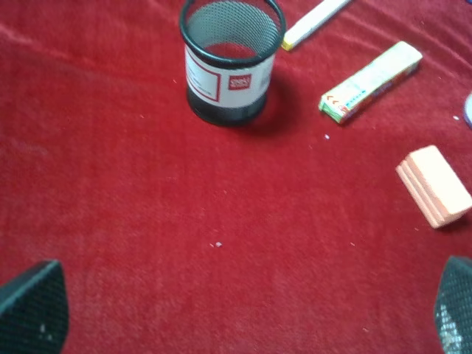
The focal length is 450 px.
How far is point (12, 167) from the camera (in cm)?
39.9
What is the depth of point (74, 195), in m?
0.392
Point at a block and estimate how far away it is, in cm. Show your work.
Position in the image: (439, 195)
Edges: (411, 152), (456, 219)
Size in pixels = √((456 − 411)² + (219 − 152)²) = 81 px
True size ≈ 6.8 cm
Depth = focal length × true size / size in pixels = 450 × 6.8 / 81 = 37.8 cm
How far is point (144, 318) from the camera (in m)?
0.352
